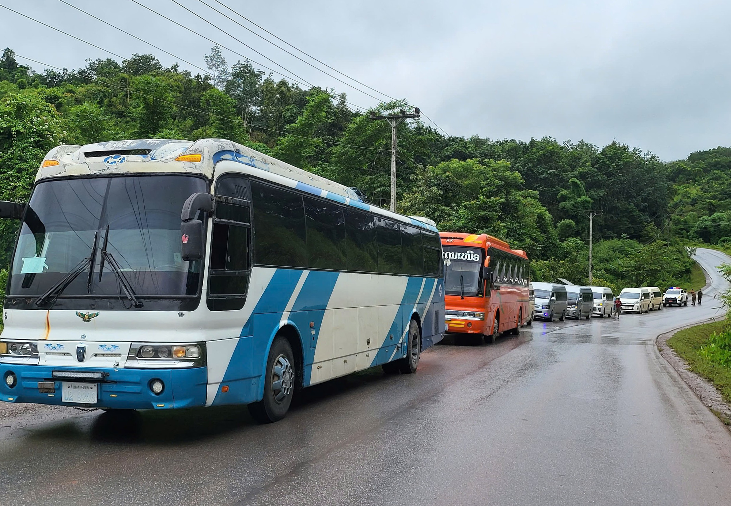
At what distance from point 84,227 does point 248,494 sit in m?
3.34

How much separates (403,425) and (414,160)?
60.6m

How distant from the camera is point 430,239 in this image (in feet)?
49.7

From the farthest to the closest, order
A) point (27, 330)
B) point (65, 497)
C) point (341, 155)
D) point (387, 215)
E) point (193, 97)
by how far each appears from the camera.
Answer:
point (193, 97)
point (341, 155)
point (387, 215)
point (27, 330)
point (65, 497)

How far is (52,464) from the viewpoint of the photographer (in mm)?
5734

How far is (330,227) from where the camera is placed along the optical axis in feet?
31.7

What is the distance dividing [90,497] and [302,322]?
13.0ft

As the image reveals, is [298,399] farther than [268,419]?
Yes

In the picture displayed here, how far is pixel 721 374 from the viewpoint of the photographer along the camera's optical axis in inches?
579

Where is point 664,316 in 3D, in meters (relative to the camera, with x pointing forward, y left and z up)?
(47.91, -21.46, -4.56)

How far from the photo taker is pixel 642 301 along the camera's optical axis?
2259 inches

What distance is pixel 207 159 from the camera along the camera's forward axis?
272 inches

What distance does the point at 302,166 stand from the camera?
56188mm

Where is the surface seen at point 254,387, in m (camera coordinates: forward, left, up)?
(7.27, 1.21, -1.47)

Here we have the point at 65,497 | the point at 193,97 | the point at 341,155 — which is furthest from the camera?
the point at 193,97

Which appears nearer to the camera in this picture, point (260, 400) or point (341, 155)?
point (260, 400)

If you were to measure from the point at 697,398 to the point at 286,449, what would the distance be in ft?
26.8

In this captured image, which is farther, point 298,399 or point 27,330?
point 298,399

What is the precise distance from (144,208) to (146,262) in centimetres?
59

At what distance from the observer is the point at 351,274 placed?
1027 centimetres

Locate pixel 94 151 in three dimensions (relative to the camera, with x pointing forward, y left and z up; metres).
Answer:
(7.11, 2.89, 1.09)

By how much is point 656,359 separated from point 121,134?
38618 millimetres

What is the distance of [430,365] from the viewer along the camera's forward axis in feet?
48.1
